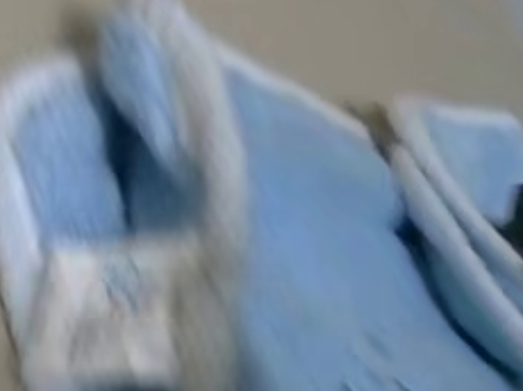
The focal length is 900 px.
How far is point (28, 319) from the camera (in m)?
0.151
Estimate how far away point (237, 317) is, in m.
0.154
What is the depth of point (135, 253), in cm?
15.8
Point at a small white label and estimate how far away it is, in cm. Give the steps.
Location: (105, 296)
Opposite edges: (101, 384), (114, 246)
Span in the image = √((114 - 101)² + (384 - 246)²) = 139 px
Real span ≈ 2.5 cm
Distance = focal length × real span / span in the image = 900 × 2.5 / 139 = 16.2 cm
